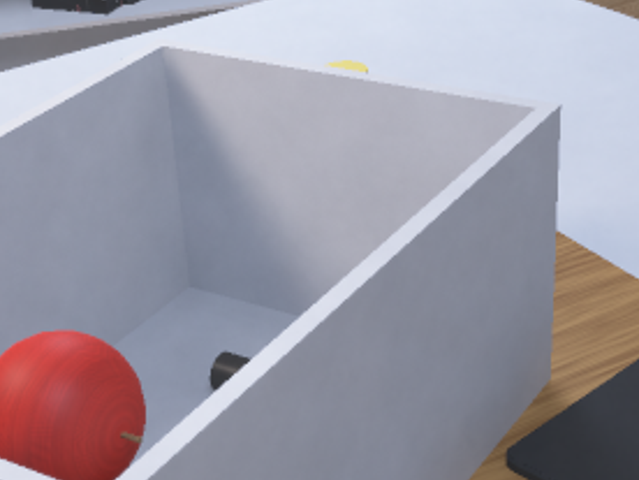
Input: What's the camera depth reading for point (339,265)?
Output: approx. 85.6 cm
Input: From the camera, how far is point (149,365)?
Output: approx. 85.1 cm
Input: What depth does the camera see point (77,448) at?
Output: approx. 59.0 cm
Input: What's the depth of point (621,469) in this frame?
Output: approx. 73.1 cm
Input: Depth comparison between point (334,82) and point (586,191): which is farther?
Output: point (586,191)
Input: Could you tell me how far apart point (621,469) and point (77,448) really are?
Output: approx. 29.5 cm
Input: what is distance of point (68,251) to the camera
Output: approx. 81.5 cm
